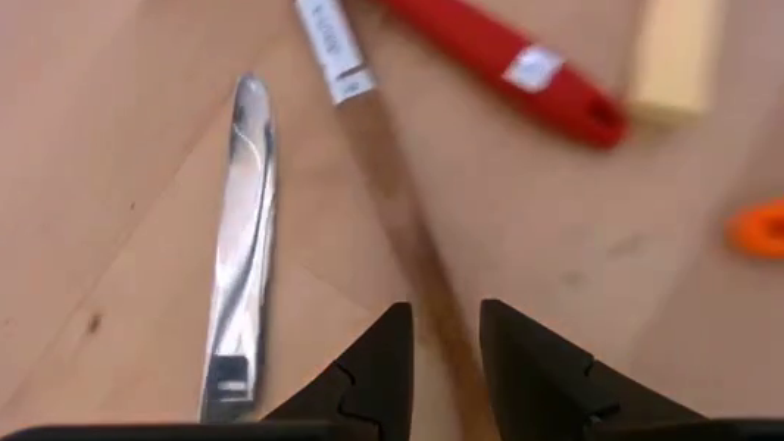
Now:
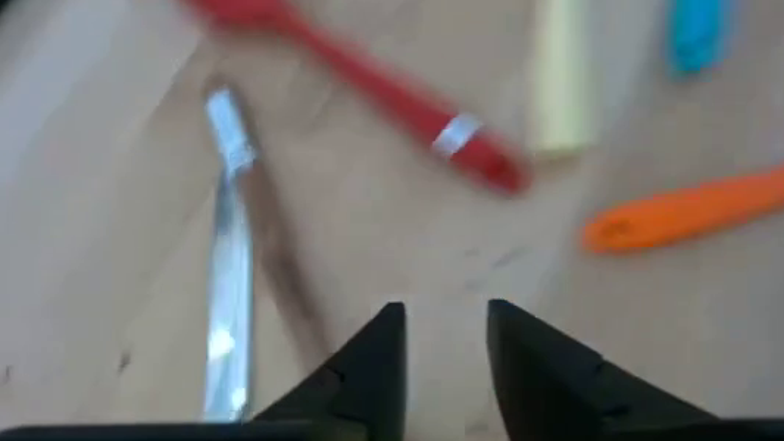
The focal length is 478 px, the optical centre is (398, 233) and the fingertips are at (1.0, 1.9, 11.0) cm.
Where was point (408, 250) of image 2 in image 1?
[493, 221]
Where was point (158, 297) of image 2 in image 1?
[144, 242]
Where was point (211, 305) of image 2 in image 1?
[217, 258]
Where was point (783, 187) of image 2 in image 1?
out of view
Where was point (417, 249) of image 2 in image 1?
[505, 221]
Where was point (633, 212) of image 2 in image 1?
out of view
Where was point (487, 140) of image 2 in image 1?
[581, 79]
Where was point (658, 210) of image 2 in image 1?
out of view
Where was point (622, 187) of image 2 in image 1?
[777, 172]
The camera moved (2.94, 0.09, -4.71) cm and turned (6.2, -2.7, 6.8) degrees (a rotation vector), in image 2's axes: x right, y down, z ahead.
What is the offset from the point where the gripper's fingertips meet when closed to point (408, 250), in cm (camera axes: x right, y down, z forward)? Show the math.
Same point in image 1: (493, 221)
Lens distortion: small
Without the rotation = (493, 221) rotated by (-6.2, 2.7, -6.8) degrees = (518, 260)
Shift in x = 518 - 408 = 110 px
Pixels from centre = 518 - 398 = 120 px
Depth = (focal length · move right - pixels from centre · move ahead) / shift = (478 · 2.94 - 120 · (-4.71)) / 110 = (1405.32 - (-565.2)) / 110 = 1970.52 / 110 = 17.9 cm
Right of the camera = (x - centre x) · depth / focal length = (408 - 398) · 17.9 / 478 = 0.4 cm
Down from the camera = (y - centre y) · depth / focal length = (250 - 233) · 17.9 / 478 = 0.6 cm
Offset = (right, down, depth) - fingertips = (0.4, 0.6, 17.9) - (1.0, 1.9, 11.0) = (-0.6, -1.3, 6.9) cm
Is that point where the fingertips would close? no
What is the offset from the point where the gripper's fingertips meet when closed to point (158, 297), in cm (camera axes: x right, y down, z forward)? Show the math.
Same point in image 1: (144, 242)
Lens distortion: small
Without the rotation = (144, 242) rotated by (-6.2, 2.7, -6.8) degrees = (175, 322)
Shift in y = 322 - 297 = 25 px
Pixels from centre = 322 - 233 = 89 px
Depth = (focal length · move down - pixels from centre · move ahead) / shift = (478 · 0.09 - 89 · (-4.71)) / 25 = (43.02 - (-419.19)) / 25 = 462.21 / 25 = 18.5 cm
Right of the camera = (x - centre x) · depth / focal length = (158 - 398) · 18.5 / 478 = -9.3 cm
Down from the camera = (y - centre y) · depth / focal length = (297 - 233) · 18.5 / 478 = 2.5 cm
Offset = (right, down, depth) - fingertips = (-9.3, 2.5, 18.5) - (1.0, 1.9, 11.0) = (-10.3, 0.6, 7.5) cm
Is that point where the fingertips would close? no
